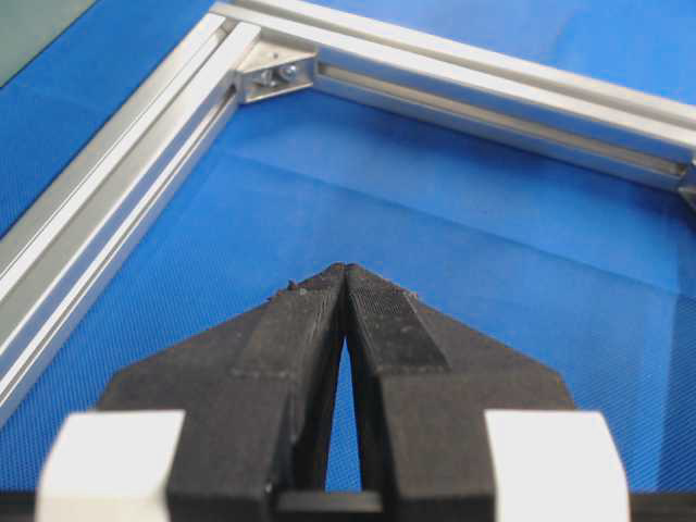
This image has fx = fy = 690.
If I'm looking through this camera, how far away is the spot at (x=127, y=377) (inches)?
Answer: Approx. 3.1 inches.
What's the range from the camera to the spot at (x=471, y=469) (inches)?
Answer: Approx. 2.6 inches.
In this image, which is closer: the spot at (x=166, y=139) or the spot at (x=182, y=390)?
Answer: The spot at (x=182, y=390).
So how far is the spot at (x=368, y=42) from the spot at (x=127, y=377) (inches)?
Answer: Approx. 11.4 inches.
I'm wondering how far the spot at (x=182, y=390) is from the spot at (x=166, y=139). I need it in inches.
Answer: Approx. 9.2 inches.
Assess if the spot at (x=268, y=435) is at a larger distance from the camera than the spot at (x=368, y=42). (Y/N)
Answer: N.
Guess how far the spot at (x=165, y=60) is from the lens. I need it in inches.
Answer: Approx. 13.2 inches.
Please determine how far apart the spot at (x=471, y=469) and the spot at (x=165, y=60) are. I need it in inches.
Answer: Approx. 12.2 inches.
